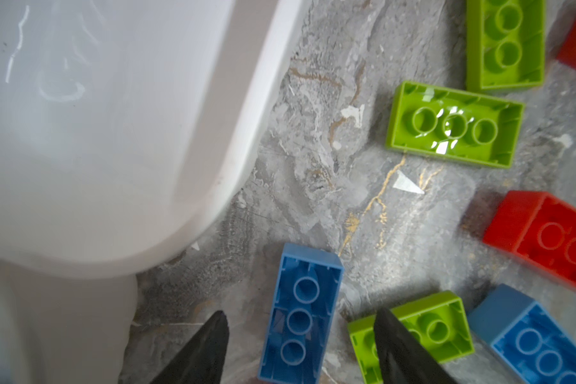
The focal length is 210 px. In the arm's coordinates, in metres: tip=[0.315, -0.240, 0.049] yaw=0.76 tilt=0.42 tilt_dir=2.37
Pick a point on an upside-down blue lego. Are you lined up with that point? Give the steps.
Upside-down blue lego: pixel (301, 316)
Going straight down, the gripper lands at: (302, 302)
Offset right in the picture ~ -0.001 m
Offset up in the picture ~ -0.010 m
Picture right, in the arm's axes = (cos(yaw), sin(yaw)) = (cos(0.76), sin(0.76)) = (0.725, 0.689)
Picture up, in the arm's axes = (-sin(yaw), cos(yaw)) = (-0.689, 0.725)
Move = offset right * picture right + offset up * picture up = -0.001 * (0.725, 0.689) + (-0.010) * (-0.689, 0.725) = (0.006, -0.008) m
Goal = tip + move = (0.315, -0.240) + (0.006, -0.008) = (0.321, -0.248) m
Length of the move = sqrt(0.006**2 + (-0.008)**2) = 0.010 m
Lined up (within 0.02 m)? 0.010 < 0.02, so yes
